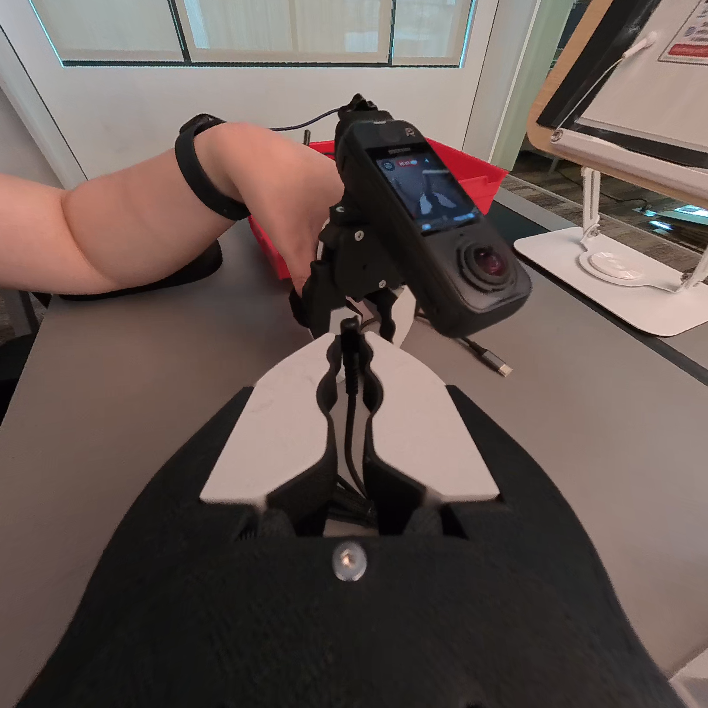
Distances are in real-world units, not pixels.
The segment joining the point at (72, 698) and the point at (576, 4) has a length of 411.7 cm.
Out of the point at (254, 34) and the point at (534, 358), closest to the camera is the point at (534, 358).
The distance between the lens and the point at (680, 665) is 15.3 cm.
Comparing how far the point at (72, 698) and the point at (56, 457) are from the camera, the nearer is the point at (72, 698).
